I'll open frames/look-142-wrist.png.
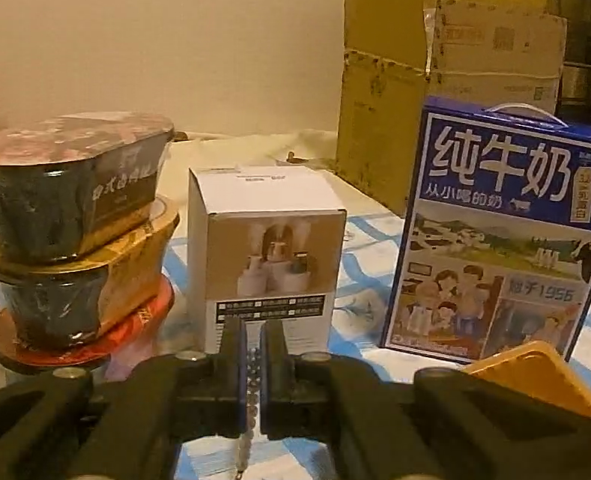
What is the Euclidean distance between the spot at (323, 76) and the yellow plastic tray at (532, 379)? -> 1.10 m.
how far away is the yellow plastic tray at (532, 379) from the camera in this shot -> 0.48 m.
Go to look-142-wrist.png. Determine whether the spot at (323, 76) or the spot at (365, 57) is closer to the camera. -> The spot at (365, 57).
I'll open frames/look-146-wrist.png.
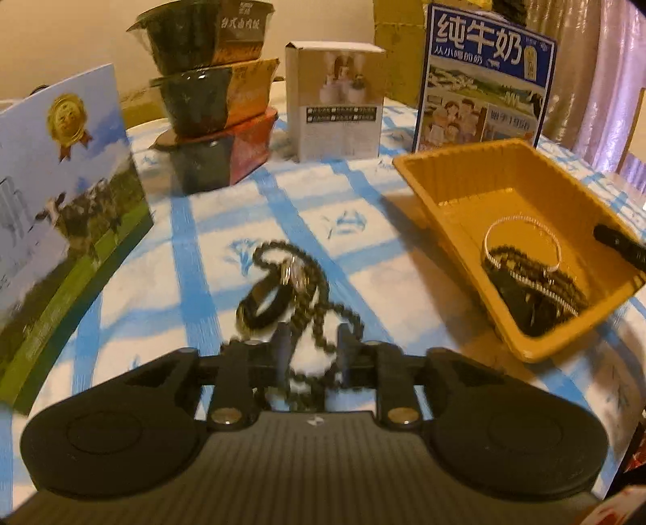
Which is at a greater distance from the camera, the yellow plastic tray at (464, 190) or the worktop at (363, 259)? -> The yellow plastic tray.
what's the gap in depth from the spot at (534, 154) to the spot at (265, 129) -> 0.12 m.
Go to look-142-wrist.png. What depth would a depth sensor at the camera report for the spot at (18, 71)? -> 1.05 m.
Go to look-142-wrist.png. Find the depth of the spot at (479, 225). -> 0.56 m.
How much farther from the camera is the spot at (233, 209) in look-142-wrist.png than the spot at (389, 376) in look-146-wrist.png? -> 0.42 m.
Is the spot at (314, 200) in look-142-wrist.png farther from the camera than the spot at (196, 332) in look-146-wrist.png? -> Yes.
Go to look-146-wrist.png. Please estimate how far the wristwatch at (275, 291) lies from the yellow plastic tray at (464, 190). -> 0.28 m.
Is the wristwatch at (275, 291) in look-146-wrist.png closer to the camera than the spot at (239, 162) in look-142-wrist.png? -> Yes.
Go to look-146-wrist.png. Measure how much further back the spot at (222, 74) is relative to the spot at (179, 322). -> 0.06 m.
